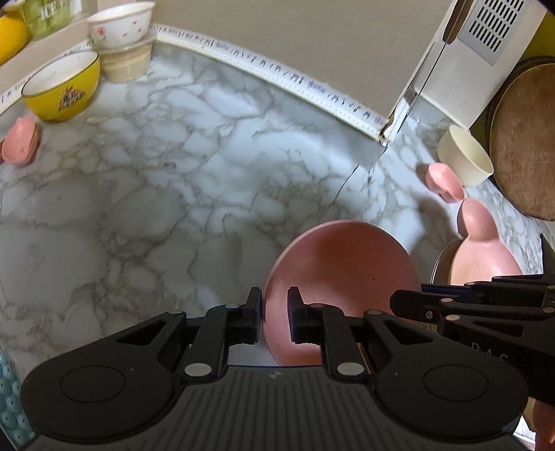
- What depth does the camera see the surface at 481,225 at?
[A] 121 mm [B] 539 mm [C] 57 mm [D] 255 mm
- D
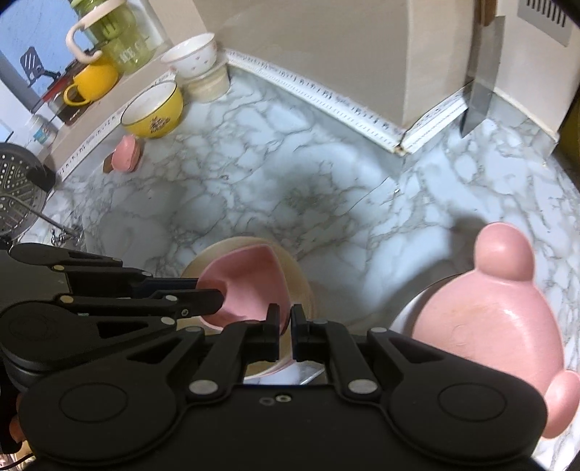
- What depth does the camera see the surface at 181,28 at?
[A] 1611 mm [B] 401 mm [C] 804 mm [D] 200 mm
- B
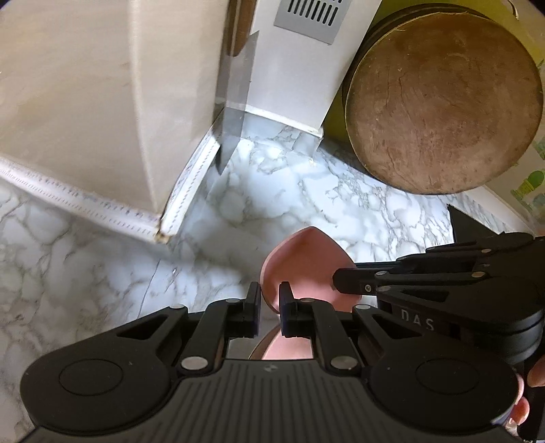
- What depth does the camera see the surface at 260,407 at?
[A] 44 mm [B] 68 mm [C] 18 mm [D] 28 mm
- A
